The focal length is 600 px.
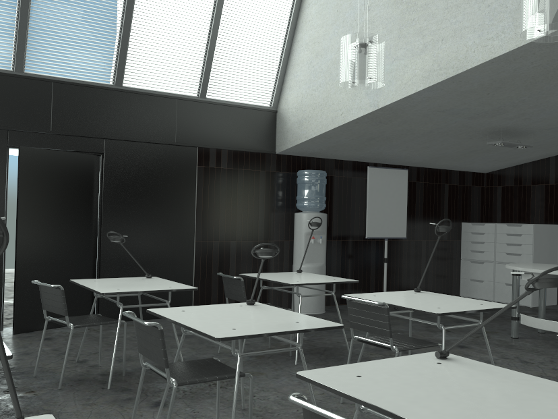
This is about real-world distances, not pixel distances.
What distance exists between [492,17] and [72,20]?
4059mm

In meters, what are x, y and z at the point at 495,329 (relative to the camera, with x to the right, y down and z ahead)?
(2.38, 1.32, 6.50)

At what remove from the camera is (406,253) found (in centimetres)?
877

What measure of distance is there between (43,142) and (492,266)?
6366 millimetres

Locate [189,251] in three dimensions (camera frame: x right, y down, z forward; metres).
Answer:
(-1.04, 0.49, 6.97)

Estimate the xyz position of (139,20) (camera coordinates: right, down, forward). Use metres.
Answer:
(-1.50, -2.02, 6.47)

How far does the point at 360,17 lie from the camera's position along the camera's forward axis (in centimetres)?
629

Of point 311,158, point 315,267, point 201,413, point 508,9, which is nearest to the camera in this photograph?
point 201,413

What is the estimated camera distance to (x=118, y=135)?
6.53 meters

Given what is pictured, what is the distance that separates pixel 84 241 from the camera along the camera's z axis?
20.9ft

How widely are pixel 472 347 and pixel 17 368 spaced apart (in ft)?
12.9

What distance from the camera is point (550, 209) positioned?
8.68 m

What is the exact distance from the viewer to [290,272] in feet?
18.7

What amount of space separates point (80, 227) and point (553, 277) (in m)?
5.36

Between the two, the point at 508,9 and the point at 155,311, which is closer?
the point at 155,311

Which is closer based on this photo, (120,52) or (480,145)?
(120,52)

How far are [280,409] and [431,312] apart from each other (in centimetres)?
111

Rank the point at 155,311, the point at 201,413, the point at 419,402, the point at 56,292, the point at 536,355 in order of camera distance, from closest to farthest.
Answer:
1. the point at 419,402
2. the point at 155,311
3. the point at 201,413
4. the point at 56,292
5. the point at 536,355

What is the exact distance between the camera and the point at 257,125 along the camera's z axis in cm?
744

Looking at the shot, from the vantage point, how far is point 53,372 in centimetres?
445

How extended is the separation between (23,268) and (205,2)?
3.45m

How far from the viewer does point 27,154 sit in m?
5.86

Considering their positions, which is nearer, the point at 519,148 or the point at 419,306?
the point at 419,306
